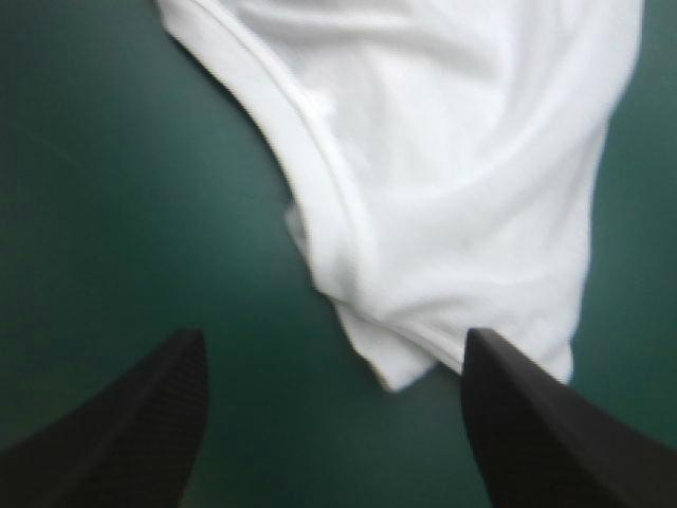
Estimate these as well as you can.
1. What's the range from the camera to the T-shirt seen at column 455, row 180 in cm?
24.1
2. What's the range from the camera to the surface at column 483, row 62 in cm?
25.2
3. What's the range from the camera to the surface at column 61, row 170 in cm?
23.7
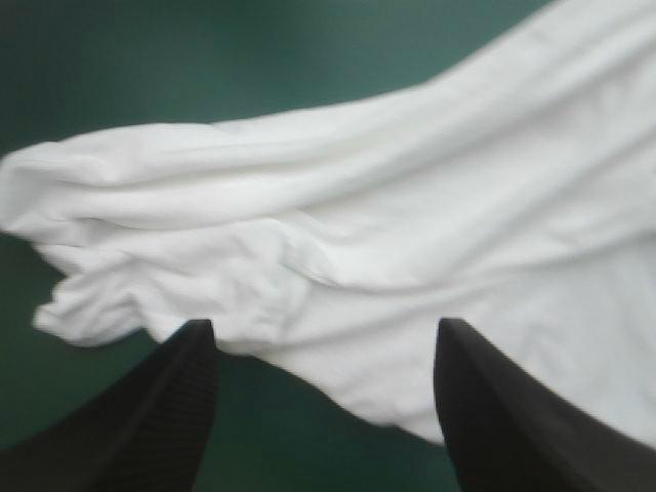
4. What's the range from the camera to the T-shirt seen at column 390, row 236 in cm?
30.4
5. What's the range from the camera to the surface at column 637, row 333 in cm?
28.1
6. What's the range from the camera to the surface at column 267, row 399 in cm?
29.7
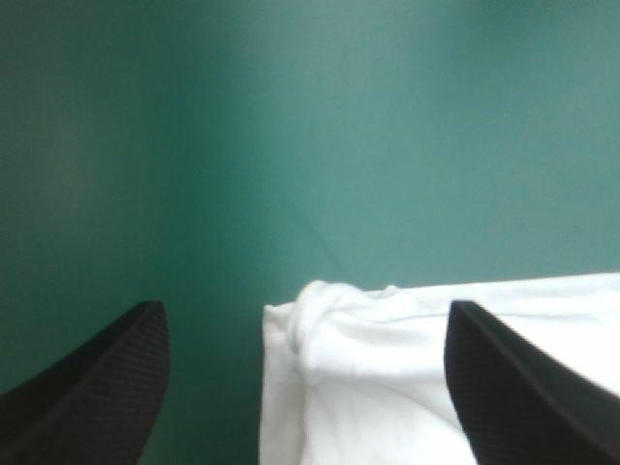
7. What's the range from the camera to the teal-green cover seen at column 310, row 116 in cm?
26.6
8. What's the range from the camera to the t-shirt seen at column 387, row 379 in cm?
22.1
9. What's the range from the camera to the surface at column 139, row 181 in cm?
25.2
